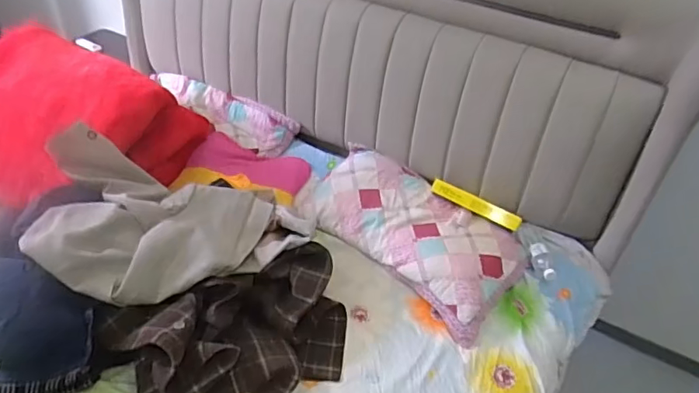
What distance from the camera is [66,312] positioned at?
1.141m

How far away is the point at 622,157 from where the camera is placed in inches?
54.63

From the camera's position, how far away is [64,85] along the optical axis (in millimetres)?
1466

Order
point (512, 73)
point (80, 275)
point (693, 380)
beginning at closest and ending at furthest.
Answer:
point (80, 275)
point (512, 73)
point (693, 380)

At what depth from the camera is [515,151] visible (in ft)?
4.959

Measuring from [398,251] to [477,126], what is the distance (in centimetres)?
43.9

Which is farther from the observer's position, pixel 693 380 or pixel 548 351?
pixel 693 380

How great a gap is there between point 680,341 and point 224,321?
1.593m

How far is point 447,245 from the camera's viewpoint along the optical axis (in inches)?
55.18

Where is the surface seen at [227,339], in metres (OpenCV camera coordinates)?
(-0.284, 0.333, 1.218)

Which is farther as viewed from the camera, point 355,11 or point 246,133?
point 246,133

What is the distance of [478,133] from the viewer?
153.2 cm

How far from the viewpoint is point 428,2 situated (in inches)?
56.75

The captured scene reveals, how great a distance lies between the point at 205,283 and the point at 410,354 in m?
0.515

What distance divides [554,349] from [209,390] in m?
0.856

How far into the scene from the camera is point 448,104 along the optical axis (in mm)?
1524

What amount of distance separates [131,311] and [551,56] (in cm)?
123.5

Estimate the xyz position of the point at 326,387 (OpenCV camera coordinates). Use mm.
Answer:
(-52, 431, 1176)

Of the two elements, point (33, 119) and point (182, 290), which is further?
point (33, 119)

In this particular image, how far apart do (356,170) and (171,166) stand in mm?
581

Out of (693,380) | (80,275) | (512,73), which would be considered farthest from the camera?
(693,380)

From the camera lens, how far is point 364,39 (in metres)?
1.583

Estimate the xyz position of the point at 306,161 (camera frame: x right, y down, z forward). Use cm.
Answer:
(-14.8, -12.1, 179.0)
